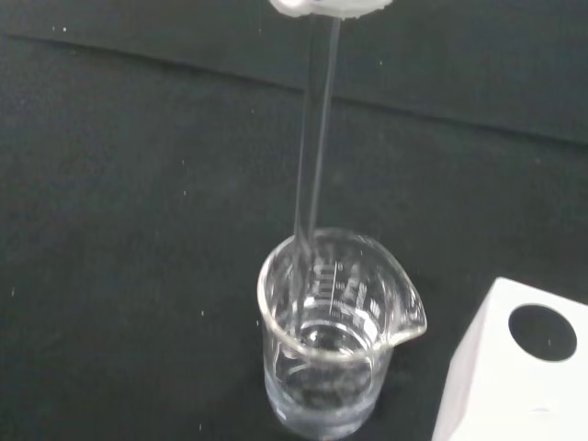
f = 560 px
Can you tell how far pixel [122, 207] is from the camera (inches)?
15.8 inches
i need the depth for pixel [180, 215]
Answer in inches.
15.7 inches
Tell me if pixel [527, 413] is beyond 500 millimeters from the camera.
nope
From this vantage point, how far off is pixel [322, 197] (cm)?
41.4 centimeters
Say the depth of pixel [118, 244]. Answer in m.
0.380 meters
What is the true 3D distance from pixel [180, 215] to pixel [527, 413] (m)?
0.257 meters
